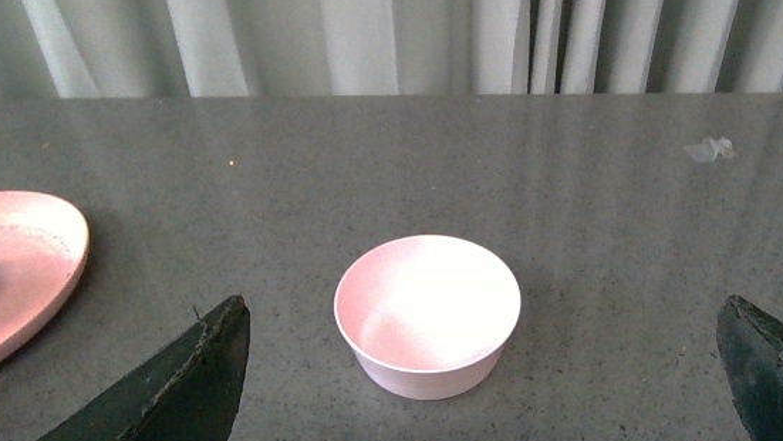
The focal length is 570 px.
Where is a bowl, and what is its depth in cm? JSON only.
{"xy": [425, 313], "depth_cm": 41.0}
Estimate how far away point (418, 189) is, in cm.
54.8
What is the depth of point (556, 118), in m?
0.68
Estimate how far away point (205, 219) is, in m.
0.51
